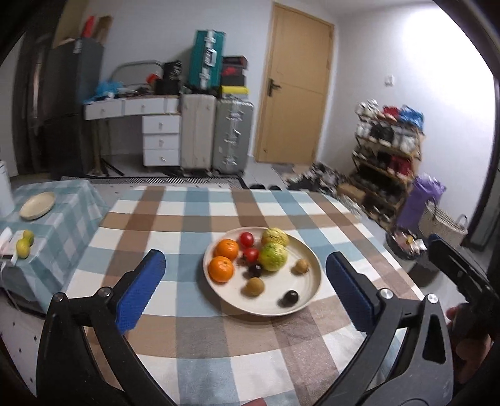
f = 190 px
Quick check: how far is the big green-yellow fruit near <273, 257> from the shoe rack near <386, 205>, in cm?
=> about 158.5 cm
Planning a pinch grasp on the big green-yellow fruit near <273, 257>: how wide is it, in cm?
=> about 4.6 cm
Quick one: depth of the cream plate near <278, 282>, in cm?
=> about 29.4 cm
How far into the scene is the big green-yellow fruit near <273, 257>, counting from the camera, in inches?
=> about 11.6 in
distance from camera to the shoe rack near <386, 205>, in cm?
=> about 134.6 cm
